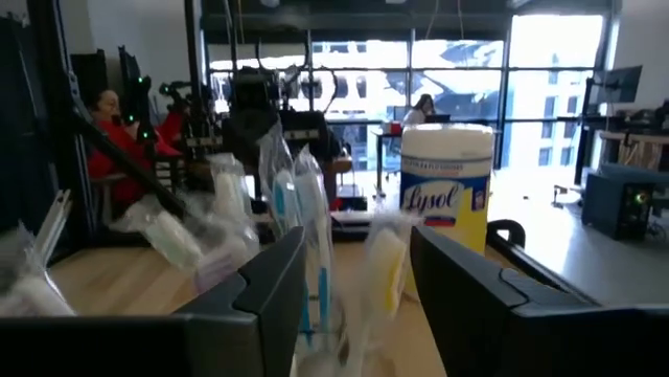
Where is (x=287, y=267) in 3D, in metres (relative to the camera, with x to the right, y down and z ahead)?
(-0.010, 0.018, 0.076)

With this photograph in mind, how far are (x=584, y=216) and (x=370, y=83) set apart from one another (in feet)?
8.971

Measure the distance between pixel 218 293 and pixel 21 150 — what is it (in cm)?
332.3

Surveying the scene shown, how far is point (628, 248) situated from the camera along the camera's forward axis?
96.14 inches

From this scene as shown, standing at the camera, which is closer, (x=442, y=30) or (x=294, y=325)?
(x=294, y=325)

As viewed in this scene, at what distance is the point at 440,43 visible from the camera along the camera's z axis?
4258 mm

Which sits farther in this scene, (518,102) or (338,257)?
(518,102)

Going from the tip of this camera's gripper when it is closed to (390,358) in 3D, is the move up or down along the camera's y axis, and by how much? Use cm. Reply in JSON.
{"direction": "down", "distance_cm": 14.7}

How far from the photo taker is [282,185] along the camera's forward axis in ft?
0.689

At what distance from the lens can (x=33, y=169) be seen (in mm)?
2553

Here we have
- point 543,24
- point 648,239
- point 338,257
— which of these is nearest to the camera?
point 338,257

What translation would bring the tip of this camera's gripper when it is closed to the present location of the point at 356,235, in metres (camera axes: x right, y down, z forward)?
(0.033, 0.071, 0.503)

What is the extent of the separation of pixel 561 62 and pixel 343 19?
2807 millimetres

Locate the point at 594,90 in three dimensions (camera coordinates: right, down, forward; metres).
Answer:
(2.623, -0.948, 3.379)

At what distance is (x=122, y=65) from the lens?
3.409 meters

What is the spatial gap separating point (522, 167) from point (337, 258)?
4.718 m

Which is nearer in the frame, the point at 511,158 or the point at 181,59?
the point at 181,59

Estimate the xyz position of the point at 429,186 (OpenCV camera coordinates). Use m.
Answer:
(0.107, 0.002, 0.377)

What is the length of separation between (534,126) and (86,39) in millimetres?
5143

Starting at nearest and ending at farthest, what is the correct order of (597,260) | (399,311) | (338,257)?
(399,311), (338,257), (597,260)

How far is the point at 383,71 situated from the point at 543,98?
2.096 meters

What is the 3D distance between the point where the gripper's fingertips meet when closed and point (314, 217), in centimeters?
10.1

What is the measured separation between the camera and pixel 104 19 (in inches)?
128.34

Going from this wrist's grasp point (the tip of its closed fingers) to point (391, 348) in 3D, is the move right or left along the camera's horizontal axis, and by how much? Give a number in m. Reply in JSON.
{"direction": "right", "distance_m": 0.048}

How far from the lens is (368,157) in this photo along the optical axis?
4.228m

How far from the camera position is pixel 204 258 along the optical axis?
0.647 ft

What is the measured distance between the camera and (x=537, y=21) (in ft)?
13.618
